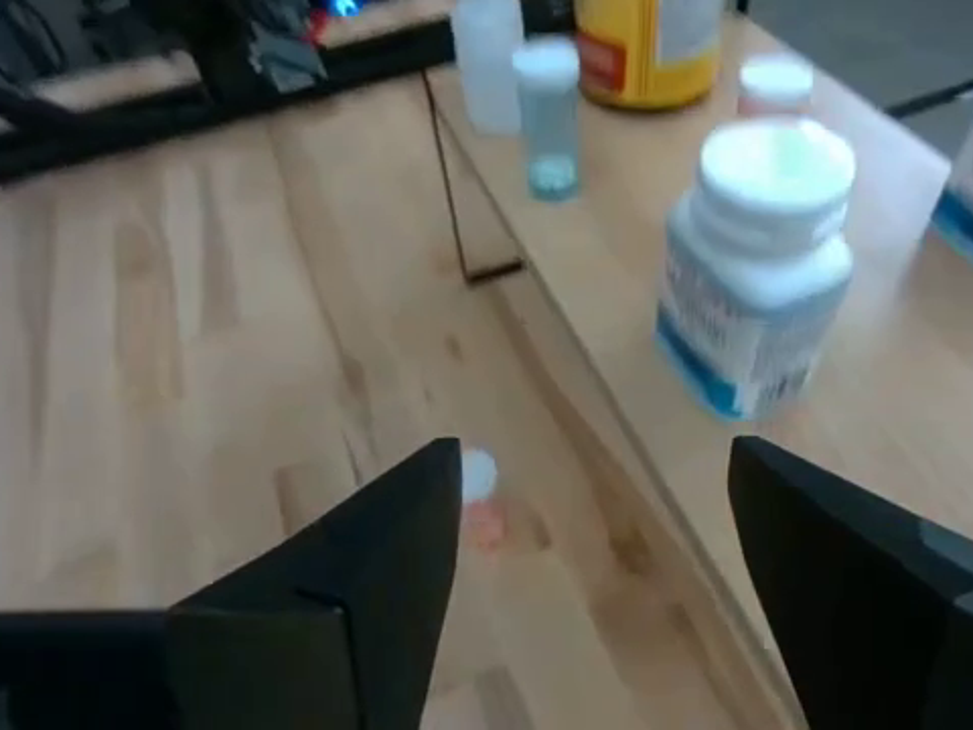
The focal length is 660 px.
When shrinking the frame from the left edge only, which survives the crop longest, the white cap seen at (546, 59) or the small white-capped bottle seen at (759, 252)?
The small white-capped bottle
Suppose a radar at the camera lens pinged once. Would the echo off the small white-capped bottle seen at (759, 252) arrive before the echo off the large white bottle seen at (483, 49)?
Yes
If the small white-capped bottle seen at (759, 252) slid into the white cap seen at (546, 59), which way would the white cap seen at (546, 59) get knocked from the camera's view, right or left?
Left
In a depth map coloured red for near and blue for far, would the white cap seen at (546, 59) be redder than the small white-capped bottle seen at (759, 252)?
No
